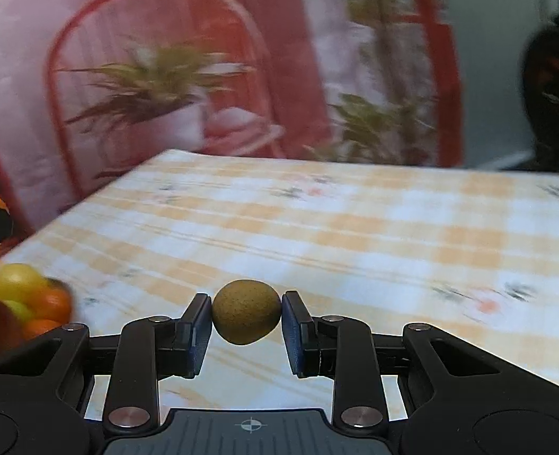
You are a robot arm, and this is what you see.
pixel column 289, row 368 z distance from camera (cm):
22.0
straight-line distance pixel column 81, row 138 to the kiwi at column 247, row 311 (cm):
63.4
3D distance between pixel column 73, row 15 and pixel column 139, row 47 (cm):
13.5
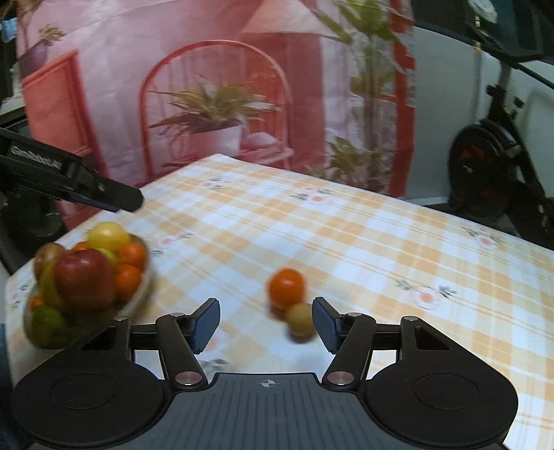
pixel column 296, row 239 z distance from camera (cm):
31.1
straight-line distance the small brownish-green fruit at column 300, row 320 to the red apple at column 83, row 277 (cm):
18.5
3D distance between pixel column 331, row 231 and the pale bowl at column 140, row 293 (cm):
23.3
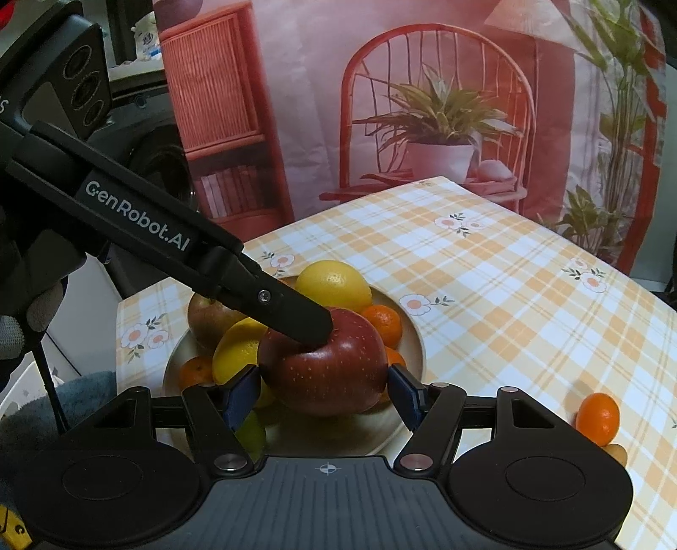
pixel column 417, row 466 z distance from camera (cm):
5.6
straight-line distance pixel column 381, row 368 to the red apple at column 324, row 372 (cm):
2.6
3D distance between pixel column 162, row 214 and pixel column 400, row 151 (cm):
58.3
